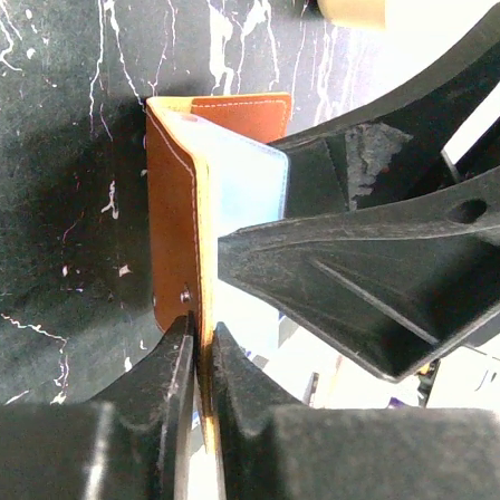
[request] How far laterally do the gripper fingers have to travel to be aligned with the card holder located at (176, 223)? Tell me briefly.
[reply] 0.007 m to the left or so.
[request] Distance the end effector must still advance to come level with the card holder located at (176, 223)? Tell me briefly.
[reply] Approx. 0.014 m.
